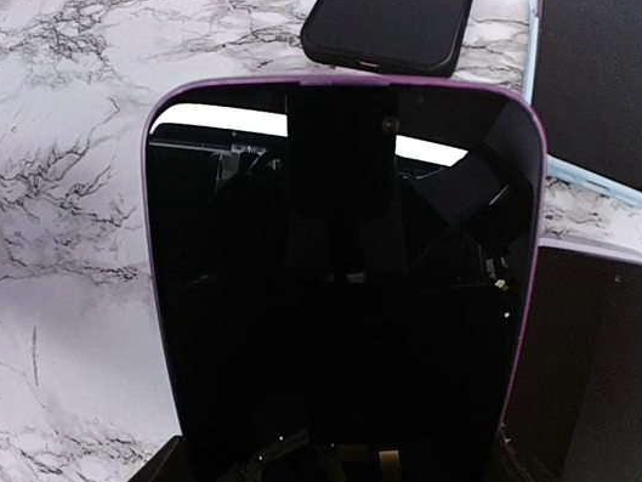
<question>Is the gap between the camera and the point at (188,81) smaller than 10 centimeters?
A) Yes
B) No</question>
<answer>B</answer>
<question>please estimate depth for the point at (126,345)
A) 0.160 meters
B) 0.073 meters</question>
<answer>A</answer>
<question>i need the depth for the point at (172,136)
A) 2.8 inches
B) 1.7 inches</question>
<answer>A</answer>
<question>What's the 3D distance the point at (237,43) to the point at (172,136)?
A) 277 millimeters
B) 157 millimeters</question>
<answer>B</answer>
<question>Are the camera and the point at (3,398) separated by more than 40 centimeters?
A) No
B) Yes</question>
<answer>A</answer>
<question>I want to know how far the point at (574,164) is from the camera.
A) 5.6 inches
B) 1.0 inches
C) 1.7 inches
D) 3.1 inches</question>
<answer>A</answer>
